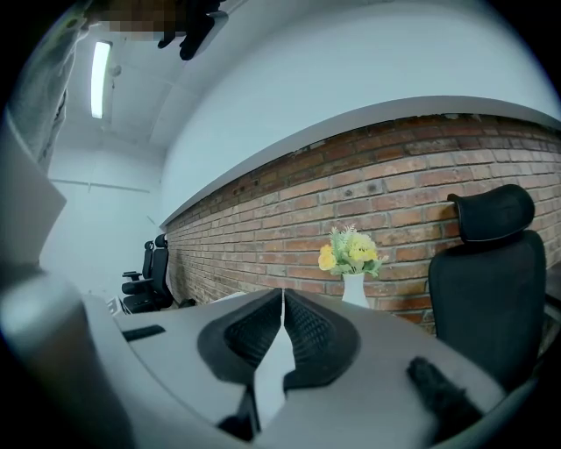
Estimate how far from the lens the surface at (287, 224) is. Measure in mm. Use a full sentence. The depth of the surface at (287, 224) is 598 millimetres.
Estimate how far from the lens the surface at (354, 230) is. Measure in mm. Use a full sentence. The depth of the surface at (354, 230) is 319 millimetres.
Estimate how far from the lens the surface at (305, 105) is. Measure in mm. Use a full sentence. The depth of the surface at (305, 105) is 406 millimetres.
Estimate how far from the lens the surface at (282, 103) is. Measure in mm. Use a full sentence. The depth of the surface at (282, 103) is 466 millimetres.
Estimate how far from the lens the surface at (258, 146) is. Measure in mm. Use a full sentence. The depth of the surface at (258, 146) is 529 millimetres.
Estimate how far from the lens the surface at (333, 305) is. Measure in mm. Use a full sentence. The depth of the surface at (333, 305) is 79 millimetres.
